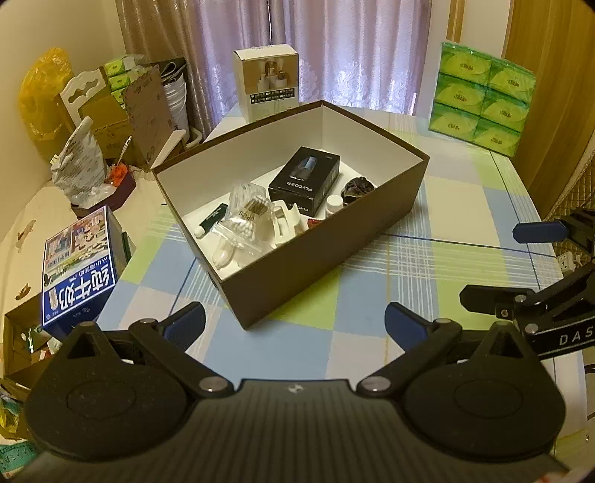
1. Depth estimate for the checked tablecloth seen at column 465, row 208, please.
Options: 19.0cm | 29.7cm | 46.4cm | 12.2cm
46.4cm
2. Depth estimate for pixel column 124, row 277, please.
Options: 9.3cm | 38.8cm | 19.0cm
38.8cm
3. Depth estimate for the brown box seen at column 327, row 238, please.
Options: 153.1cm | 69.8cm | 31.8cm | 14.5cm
31.8cm
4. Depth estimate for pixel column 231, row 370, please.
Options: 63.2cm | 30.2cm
30.2cm
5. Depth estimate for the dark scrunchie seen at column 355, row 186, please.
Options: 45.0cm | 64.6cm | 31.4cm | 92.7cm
45.0cm
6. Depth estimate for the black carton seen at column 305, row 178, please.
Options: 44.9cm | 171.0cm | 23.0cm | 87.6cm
44.9cm
